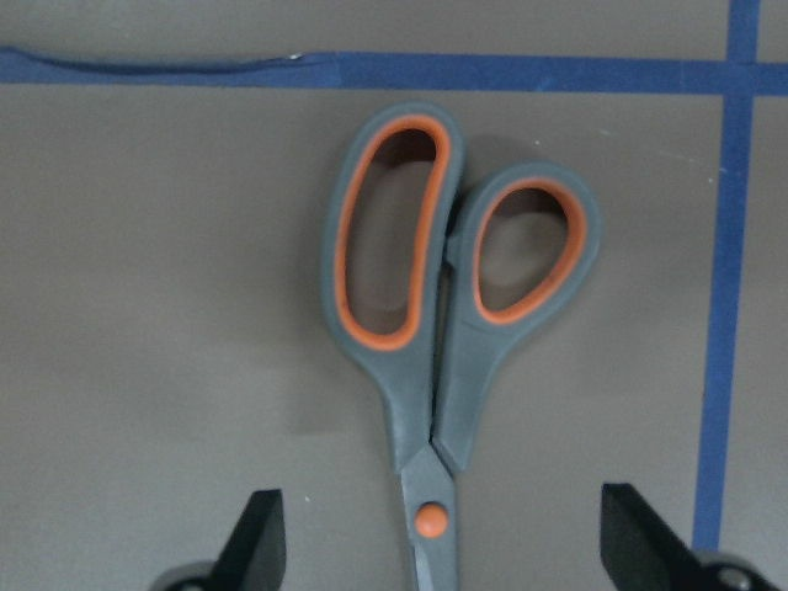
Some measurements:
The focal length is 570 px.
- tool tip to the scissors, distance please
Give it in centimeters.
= 2.5
